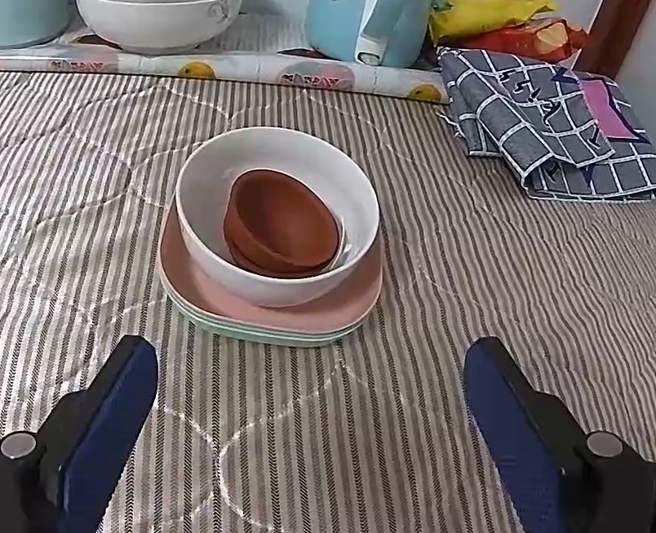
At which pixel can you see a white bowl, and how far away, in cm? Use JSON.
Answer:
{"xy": [206, 233], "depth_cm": 28.2}

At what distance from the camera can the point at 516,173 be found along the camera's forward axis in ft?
1.440

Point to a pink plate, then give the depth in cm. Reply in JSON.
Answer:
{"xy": [361, 295], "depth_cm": 30.6}

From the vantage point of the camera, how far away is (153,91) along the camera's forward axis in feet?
1.482

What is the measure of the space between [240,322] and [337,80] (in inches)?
12.39

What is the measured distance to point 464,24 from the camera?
554 millimetres

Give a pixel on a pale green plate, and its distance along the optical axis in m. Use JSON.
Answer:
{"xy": [271, 337], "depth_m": 0.288}

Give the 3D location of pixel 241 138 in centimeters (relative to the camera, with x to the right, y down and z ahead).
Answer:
(-5.7, -8.3, 31.6)

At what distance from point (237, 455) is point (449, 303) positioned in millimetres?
186

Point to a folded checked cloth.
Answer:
[548,127]

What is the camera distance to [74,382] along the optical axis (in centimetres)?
26.5

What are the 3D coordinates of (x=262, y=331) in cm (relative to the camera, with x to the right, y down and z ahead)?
(-3.7, 3.8, 28.4)

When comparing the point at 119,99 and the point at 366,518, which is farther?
the point at 119,99

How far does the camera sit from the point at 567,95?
0.508m

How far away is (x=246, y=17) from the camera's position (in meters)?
0.592

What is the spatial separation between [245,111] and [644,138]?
1.549 ft

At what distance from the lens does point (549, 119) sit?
499 millimetres

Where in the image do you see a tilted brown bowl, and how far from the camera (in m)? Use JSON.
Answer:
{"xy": [281, 217], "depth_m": 0.306}

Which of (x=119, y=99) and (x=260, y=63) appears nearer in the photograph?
(x=119, y=99)

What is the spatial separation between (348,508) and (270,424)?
0.219 ft

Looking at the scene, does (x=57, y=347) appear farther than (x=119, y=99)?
No

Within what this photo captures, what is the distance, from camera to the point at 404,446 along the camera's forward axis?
28.8 cm
